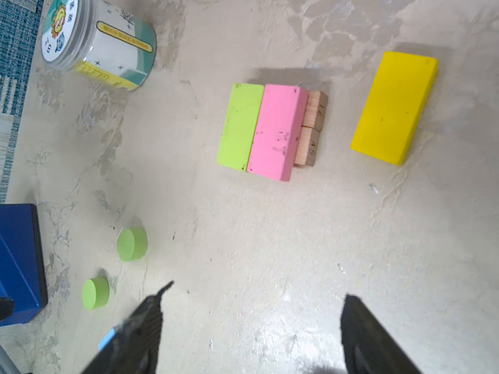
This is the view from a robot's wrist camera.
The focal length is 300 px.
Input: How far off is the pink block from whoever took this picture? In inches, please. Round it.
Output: roughly 8 inches
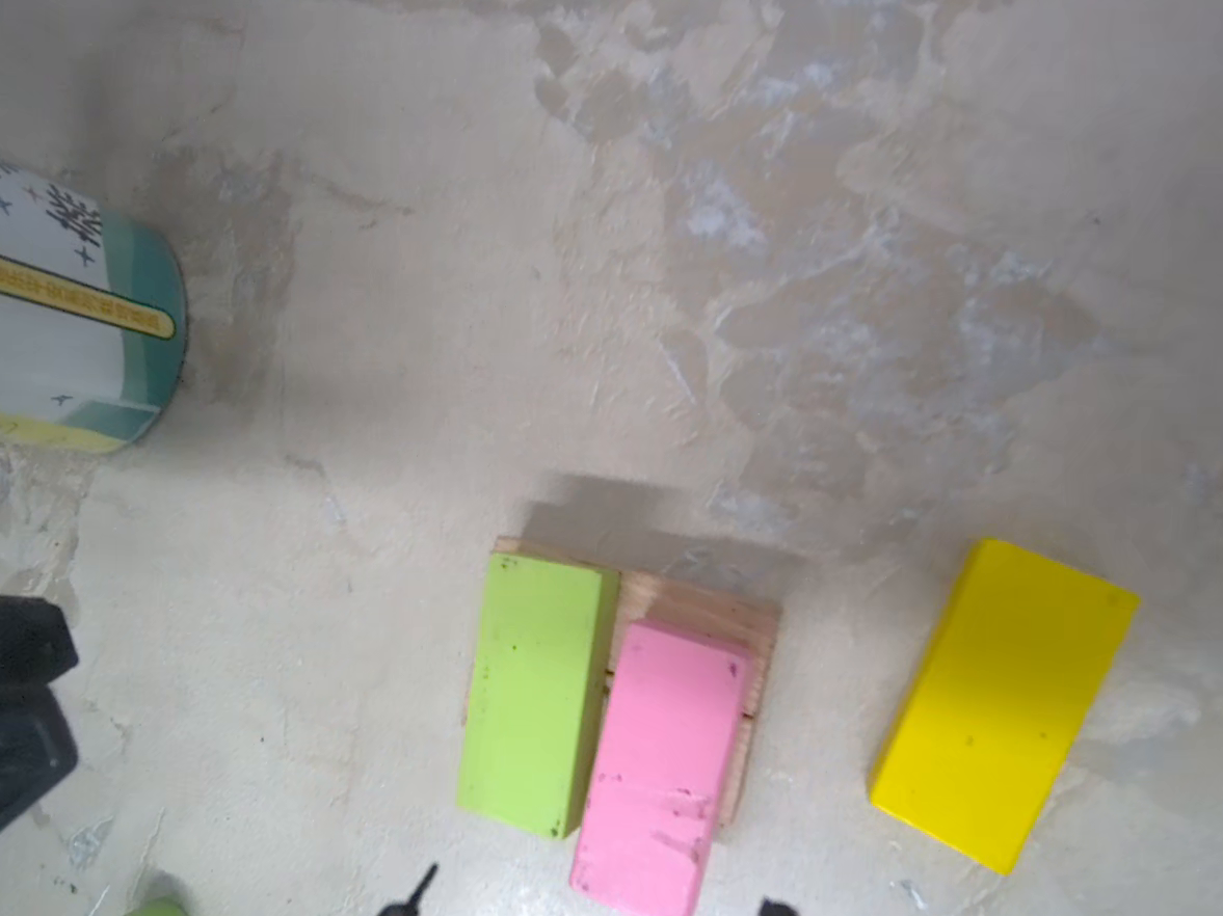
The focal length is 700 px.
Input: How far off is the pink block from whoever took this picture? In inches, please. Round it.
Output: roughly 6 inches
